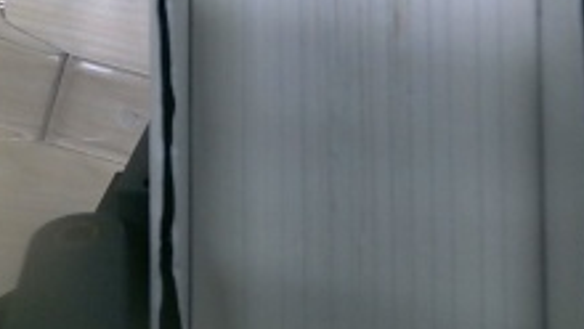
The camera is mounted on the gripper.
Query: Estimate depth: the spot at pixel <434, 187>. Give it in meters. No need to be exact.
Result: 0.06m
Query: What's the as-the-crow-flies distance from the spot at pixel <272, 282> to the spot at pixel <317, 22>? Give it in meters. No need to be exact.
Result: 0.03m
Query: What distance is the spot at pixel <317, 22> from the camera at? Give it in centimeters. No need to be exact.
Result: 6cm
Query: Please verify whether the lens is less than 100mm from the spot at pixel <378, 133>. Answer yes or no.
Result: yes
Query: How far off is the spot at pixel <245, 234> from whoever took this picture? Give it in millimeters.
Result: 65mm
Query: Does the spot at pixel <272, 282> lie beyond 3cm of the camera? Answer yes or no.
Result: yes
